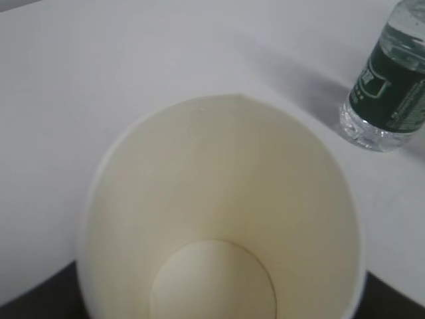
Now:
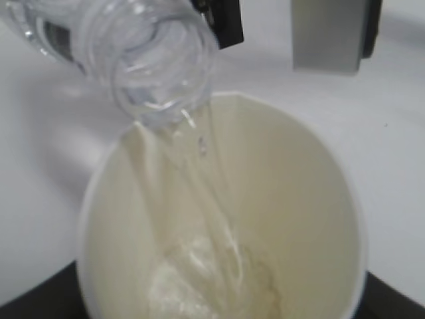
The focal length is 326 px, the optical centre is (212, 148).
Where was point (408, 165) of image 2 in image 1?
out of view
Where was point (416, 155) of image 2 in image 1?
out of view
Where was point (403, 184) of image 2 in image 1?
out of view
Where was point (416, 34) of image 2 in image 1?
out of view
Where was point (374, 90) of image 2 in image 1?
out of view
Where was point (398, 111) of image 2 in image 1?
out of view
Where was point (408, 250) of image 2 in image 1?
out of view
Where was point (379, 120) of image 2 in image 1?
out of view
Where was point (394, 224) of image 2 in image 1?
out of view
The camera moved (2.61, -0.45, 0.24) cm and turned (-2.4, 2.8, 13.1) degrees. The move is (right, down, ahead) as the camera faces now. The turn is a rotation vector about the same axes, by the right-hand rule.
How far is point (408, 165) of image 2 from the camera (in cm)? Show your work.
In image 1: out of view, so can't triangulate
Estimated depth: about 23.2 cm
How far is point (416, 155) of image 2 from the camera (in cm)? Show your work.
In image 1: out of view, so can't triangulate
Estimated depth: about 23.8 cm
